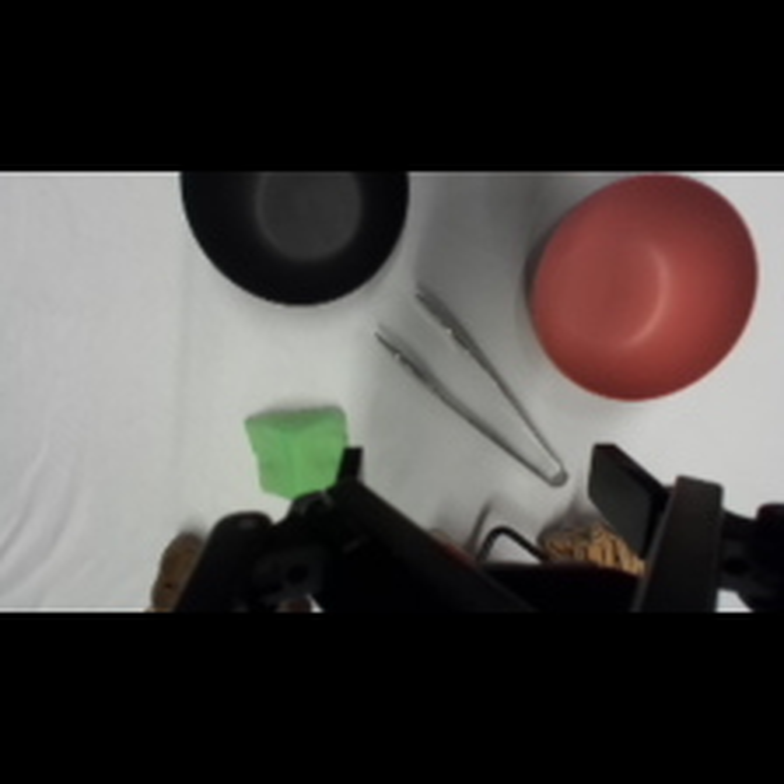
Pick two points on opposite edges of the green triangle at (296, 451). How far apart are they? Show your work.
Actual span ≈ 8.8 cm
Edges: (258, 458), (347, 443)
Span in pixels = √((347 − 258)² + (458 − 443)²) = 90 px
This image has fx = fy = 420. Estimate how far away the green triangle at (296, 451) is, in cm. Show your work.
Depth = focal length × actual span ÷ span in pixels = 420 × 8.8 ÷ 90 = 41.1 cm
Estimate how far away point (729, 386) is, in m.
0.408
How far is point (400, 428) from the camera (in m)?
0.425
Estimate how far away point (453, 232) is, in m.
0.383
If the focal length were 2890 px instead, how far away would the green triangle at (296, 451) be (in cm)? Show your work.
Depth = focal length × actual span ÷ span in pixels = 2890 × 8.8 ÷ 90 = 282.6 cm
